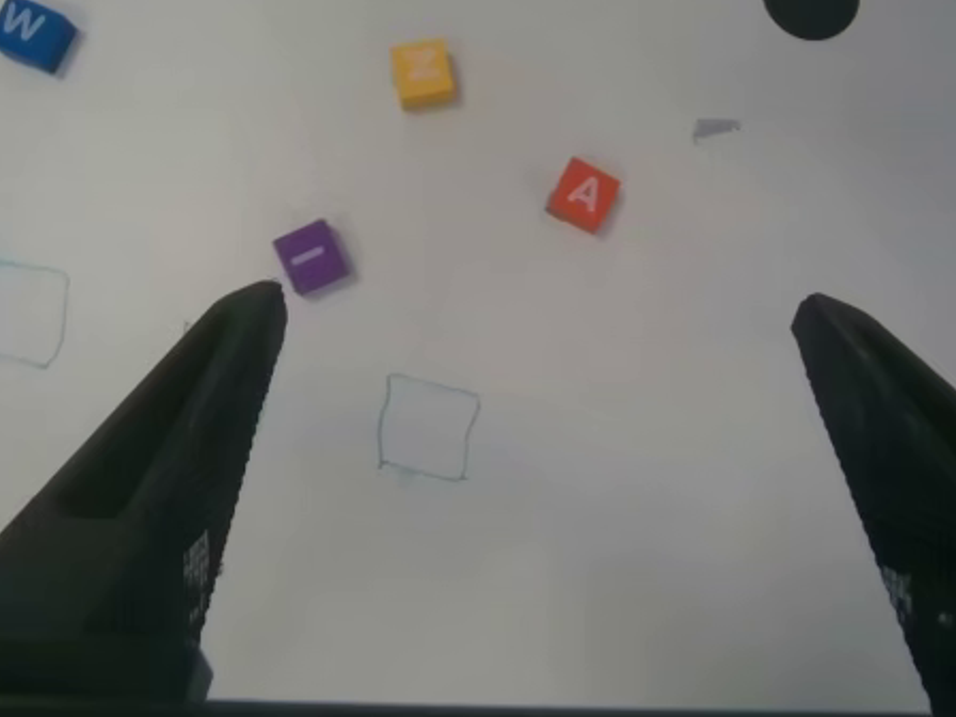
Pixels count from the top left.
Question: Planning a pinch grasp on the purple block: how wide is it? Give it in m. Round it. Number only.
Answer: 0.03

